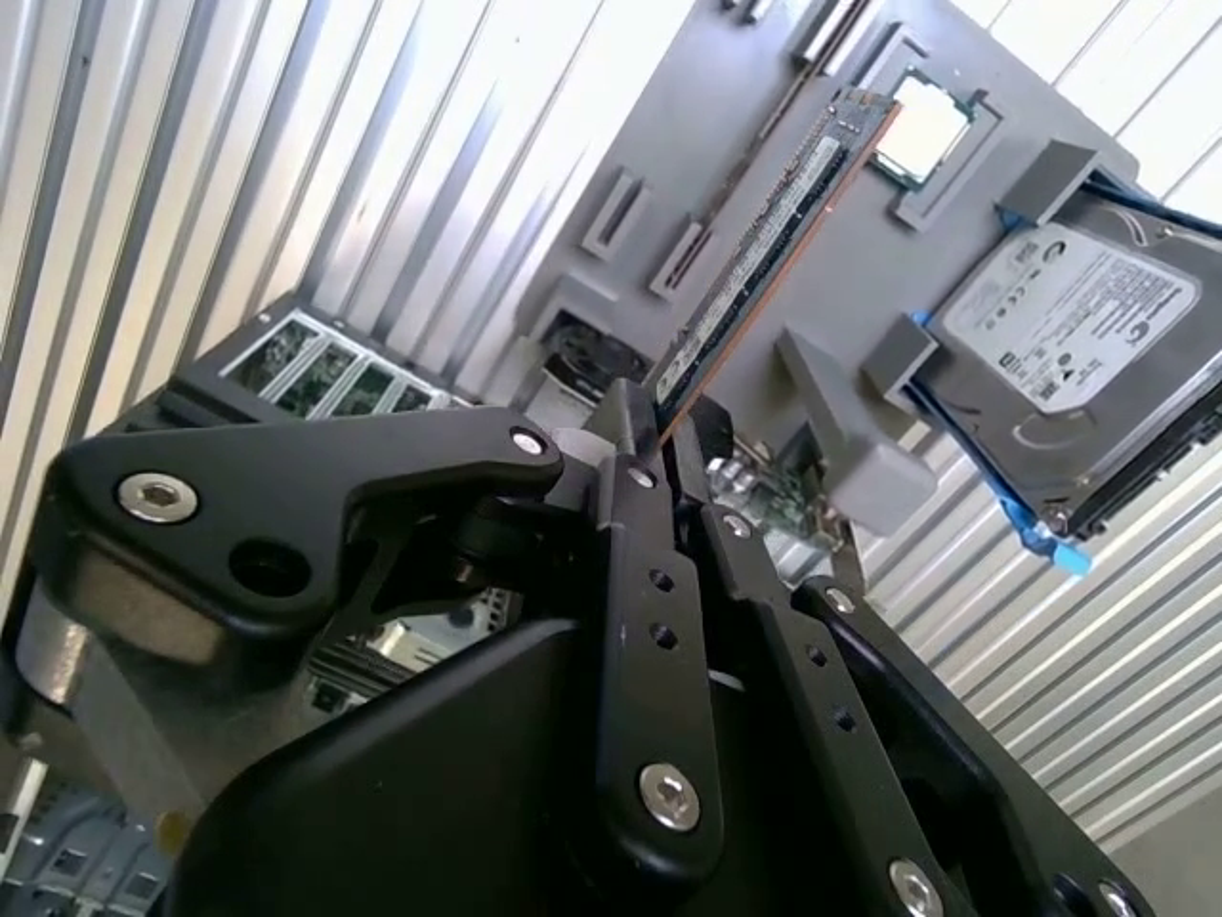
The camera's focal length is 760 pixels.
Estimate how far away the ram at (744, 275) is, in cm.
13.0
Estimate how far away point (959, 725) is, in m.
0.097
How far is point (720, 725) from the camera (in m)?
0.083
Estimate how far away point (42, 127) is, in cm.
33.7
